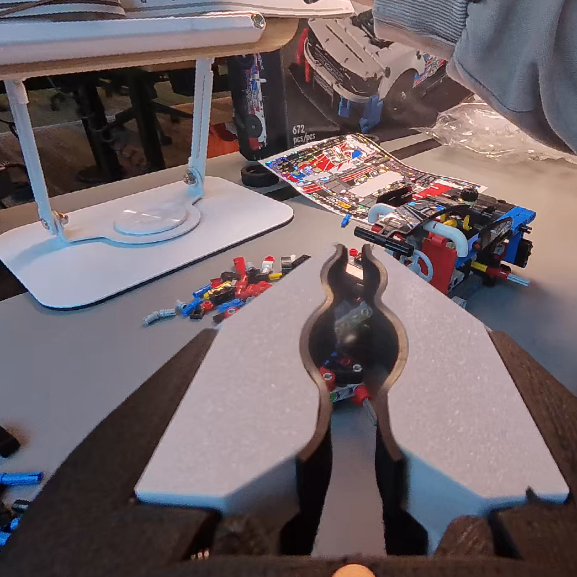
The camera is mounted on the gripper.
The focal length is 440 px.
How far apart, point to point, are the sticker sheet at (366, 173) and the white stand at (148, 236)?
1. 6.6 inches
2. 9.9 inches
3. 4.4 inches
2
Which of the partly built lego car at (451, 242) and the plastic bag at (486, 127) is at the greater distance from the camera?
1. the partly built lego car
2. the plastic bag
2
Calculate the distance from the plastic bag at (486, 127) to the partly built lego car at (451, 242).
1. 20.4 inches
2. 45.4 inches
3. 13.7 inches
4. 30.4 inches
3
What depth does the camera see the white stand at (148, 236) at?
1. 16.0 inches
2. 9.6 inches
1
